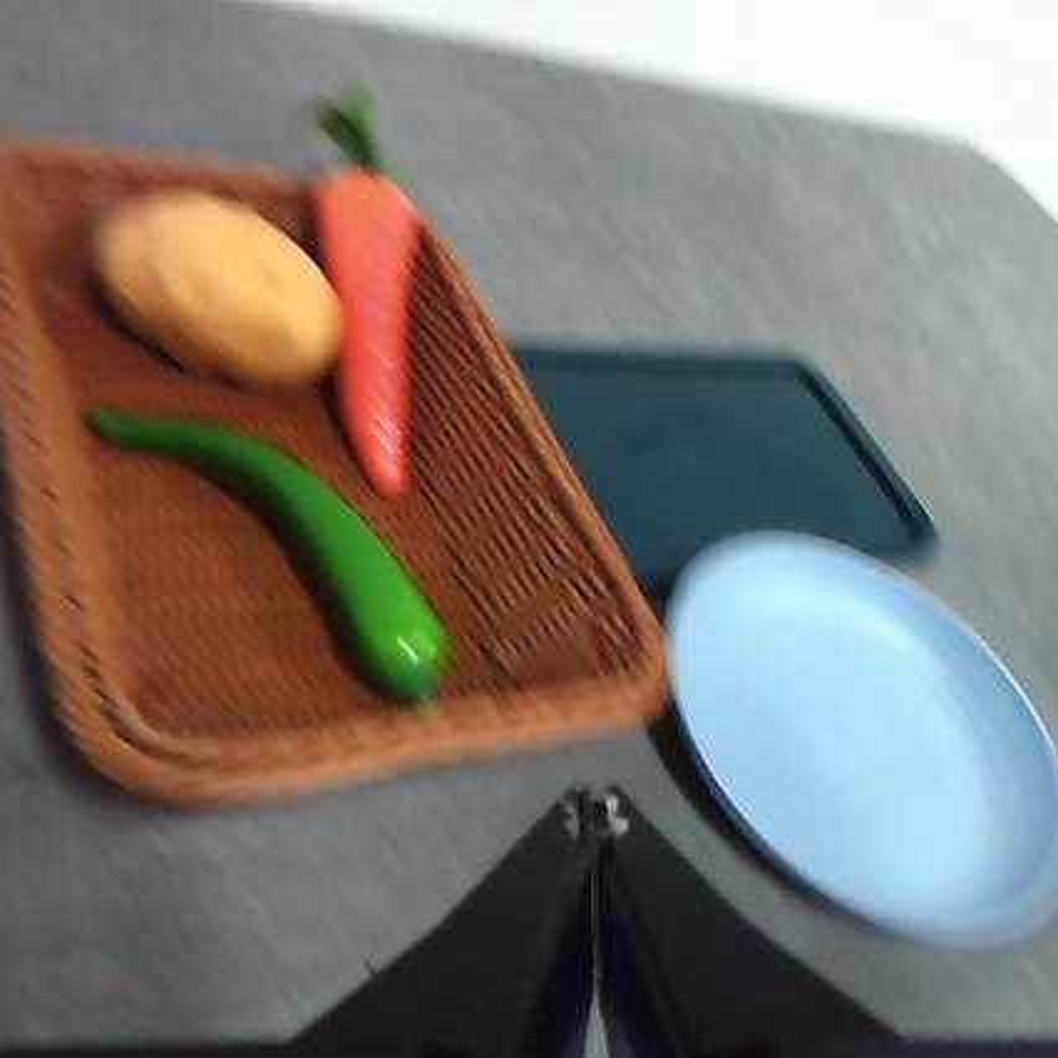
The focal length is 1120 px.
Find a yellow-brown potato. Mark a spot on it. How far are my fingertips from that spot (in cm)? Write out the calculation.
Where the fingertips would meet: at (594, 825), depth ≈ 13.3 cm
Yellow-brown potato: at (217, 281), depth ≈ 42.3 cm
Forward = object depth - fingertip depth = 42.3 - 13.3 = 29.0 cm
Right of the fingertips ≈ -14.1 cm
Down from the fingertips ≈ -14.5 cm
Distance = sqrt(forward^2 + right^2 + down^2) = sqrt(29.0^2 + (-14.1)^2 + (-14.5)^2) = 35.4 cm
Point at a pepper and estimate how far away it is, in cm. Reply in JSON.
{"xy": [291, 530], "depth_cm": 40.3}
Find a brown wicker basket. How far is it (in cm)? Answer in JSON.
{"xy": [55, 646], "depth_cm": 30.2}
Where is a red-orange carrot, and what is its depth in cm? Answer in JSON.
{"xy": [371, 276], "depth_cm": 46.1}
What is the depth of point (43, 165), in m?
0.432
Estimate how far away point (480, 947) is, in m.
0.092
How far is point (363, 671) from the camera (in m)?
0.381
